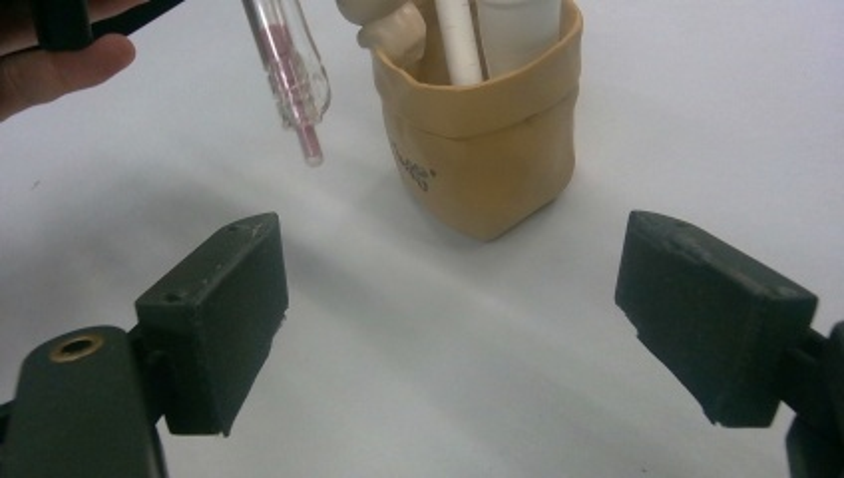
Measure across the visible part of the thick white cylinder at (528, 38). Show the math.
Real size ≈ 2.2 cm
Edges: (482, 38), (558, 38)
Size in the image = 558 - 482 = 76 px
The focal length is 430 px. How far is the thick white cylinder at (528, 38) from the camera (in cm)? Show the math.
Distance = focal length · real size / size in the image = 430 · 2.2 / 76 = 12.4 cm
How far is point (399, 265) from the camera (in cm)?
18.8
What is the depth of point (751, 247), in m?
0.160
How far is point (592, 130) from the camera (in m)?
0.213
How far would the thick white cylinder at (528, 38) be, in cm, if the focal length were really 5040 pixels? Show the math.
Distance = focal length · real size / size in the image = 5040 · 2.2 / 76 = 145.9 cm
